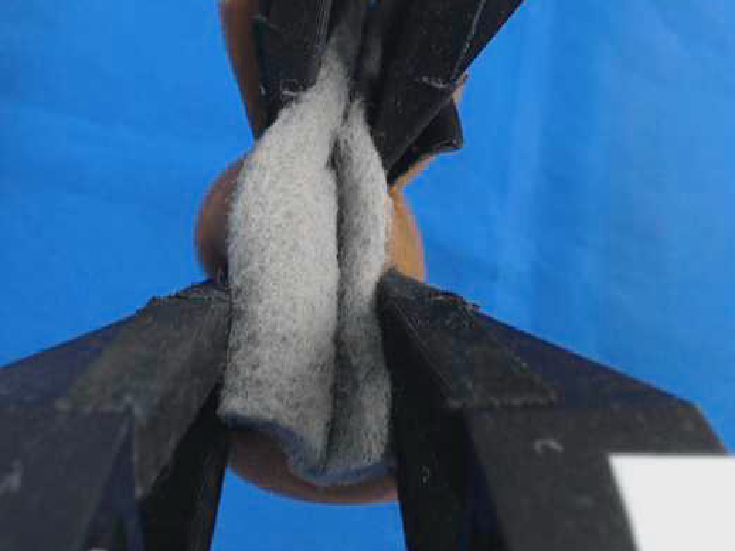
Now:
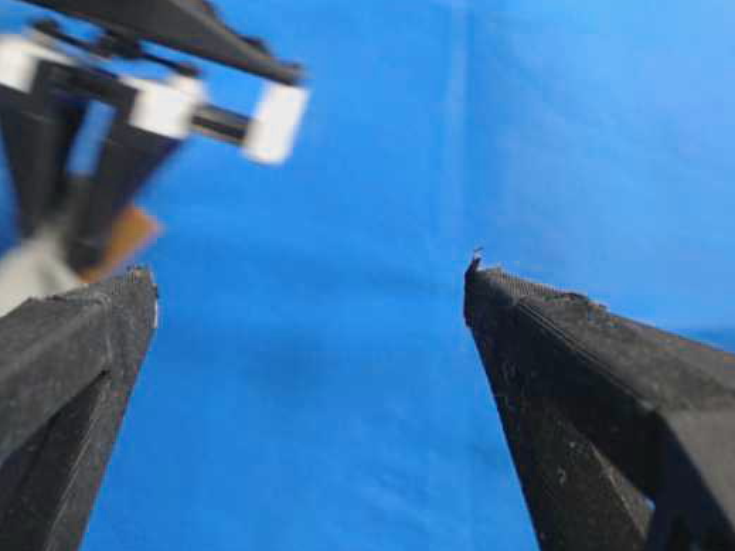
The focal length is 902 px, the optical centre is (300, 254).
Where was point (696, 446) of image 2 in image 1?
on the gripper
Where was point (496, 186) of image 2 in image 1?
[583, 130]
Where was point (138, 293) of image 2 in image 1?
on the gripper
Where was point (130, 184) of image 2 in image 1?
moved
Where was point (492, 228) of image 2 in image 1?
[572, 189]
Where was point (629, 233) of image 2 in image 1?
out of view
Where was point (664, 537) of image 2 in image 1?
on the gripper
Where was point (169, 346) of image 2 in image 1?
hidden
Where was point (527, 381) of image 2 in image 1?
on the gripper
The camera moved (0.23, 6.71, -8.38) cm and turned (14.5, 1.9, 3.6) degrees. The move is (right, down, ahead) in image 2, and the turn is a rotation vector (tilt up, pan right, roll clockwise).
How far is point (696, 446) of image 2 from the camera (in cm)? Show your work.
Match in image 1: it moves with the camera, so can't triangulate
Depth by eye ≈ 8.8 cm
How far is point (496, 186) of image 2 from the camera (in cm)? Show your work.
Match in image 1: (583, 130)
Lens distortion: small
Corrected for the turn = (583, 130) rotated by (-14.5, -1.9, -3.6) degrees = (548, 343)
Parallax in y = 343 - 186 = 157 px
Pixels from centre = 343 - 254 = 89 px
Depth = (focal length · move down - pixels from centre · move ahead) / parallax = (902 · 6.71 - 89 · (-8.38)) / 157 = (6052.42 - (-745.82)) / 157 = 6798.24 / 157 = 43.3 cm
